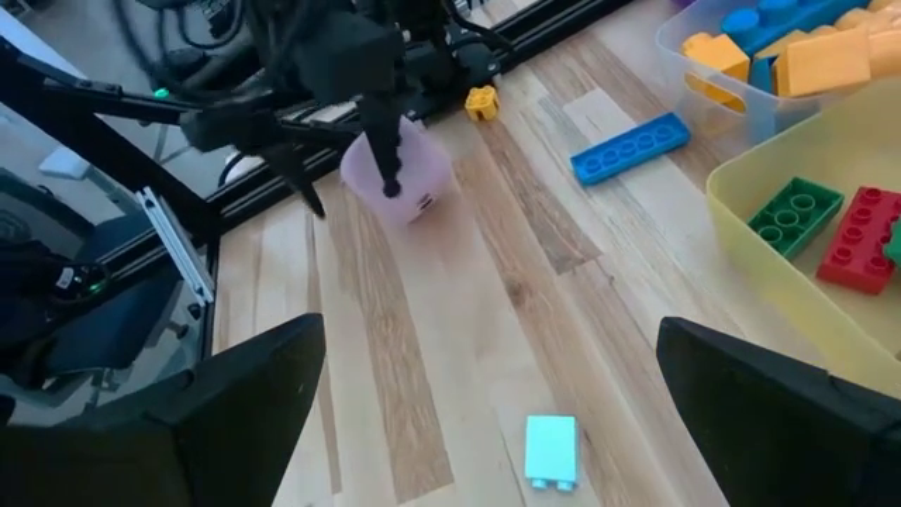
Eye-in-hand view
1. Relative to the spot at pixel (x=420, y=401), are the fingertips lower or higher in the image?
higher
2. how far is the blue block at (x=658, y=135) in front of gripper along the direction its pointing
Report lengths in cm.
30.9 cm
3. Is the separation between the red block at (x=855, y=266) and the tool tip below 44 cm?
yes
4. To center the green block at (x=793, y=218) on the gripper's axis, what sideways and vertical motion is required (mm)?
right by 217 mm; down by 28 mm
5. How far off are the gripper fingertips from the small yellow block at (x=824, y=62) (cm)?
29.4 cm
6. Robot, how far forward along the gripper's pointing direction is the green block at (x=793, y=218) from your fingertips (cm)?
19.8 cm
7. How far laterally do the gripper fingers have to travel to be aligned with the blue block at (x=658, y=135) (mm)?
right by 166 mm
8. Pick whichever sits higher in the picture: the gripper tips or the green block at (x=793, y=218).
the green block at (x=793, y=218)
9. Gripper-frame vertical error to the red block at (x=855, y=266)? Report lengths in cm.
down by 4.6 cm
